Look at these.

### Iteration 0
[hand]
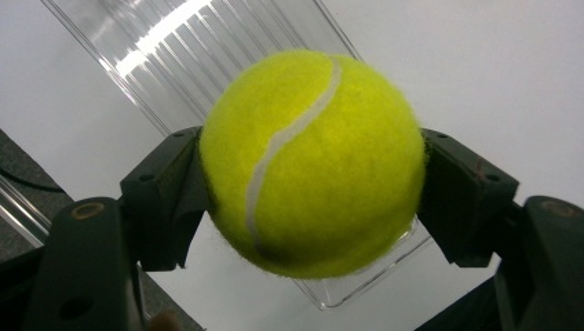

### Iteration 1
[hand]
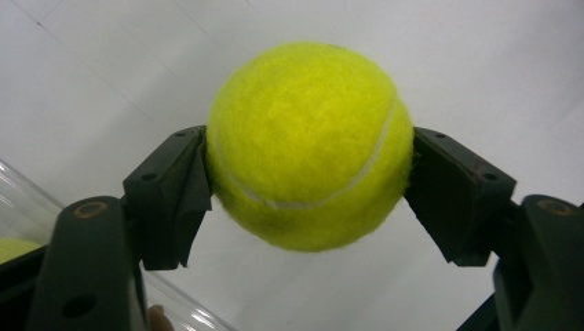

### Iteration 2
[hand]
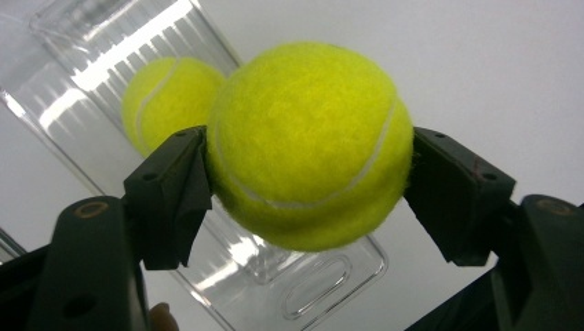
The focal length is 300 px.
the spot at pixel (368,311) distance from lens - 26.5 centimetres.
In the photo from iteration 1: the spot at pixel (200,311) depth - 20.3 centimetres.
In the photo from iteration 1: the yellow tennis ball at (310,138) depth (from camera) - 6.5 centimetres.
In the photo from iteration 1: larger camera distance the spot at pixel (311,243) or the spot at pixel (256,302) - The spot at pixel (256,302).
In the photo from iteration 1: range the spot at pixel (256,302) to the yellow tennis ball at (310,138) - 17.8 centimetres.
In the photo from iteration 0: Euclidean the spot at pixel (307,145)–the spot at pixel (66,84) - 22.6 centimetres.
